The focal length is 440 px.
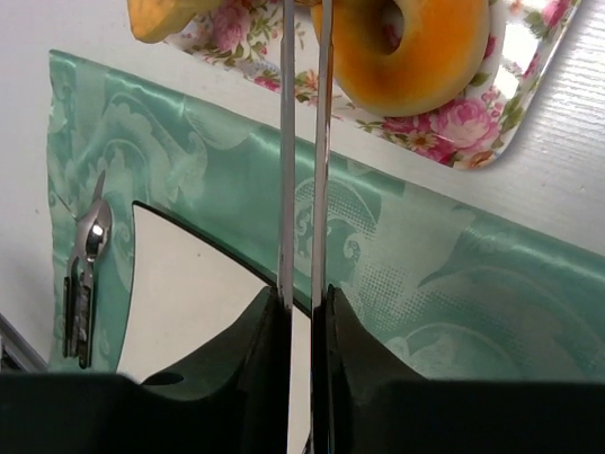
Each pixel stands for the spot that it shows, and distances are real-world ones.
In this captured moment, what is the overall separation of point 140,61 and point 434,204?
27.7 centimetres

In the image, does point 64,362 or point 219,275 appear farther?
point 64,362

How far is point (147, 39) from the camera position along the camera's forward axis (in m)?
0.285

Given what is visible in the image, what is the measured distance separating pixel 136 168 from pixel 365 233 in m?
0.232

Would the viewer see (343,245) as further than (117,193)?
No

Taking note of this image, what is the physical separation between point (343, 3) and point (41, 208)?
0.457 meters

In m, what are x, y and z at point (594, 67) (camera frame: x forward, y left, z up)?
(0.190, -0.128, 0.070)

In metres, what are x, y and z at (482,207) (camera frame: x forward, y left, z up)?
(0.224, -0.093, 0.010)

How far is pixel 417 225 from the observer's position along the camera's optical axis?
242 mm

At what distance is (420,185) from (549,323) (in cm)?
9.6

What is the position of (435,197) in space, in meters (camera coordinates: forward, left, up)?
(0.234, -0.071, 0.016)

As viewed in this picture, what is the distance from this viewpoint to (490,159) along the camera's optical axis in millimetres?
207

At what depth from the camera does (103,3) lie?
39.2 centimetres

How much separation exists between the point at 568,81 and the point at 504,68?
0.096 ft

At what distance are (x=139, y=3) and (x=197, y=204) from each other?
140 millimetres

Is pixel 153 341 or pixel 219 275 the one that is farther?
pixel 153 341

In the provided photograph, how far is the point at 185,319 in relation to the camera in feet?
1.218

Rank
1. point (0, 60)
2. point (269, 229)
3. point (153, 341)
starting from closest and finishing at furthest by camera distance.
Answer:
point (269, 229)
point (153, 341)
point (0, 60)

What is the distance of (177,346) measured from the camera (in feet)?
1.262

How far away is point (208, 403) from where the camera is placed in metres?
0.066

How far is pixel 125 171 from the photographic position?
406mm

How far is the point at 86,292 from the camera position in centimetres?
47.0

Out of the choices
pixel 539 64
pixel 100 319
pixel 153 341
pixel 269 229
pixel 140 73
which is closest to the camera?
pixel 539 64
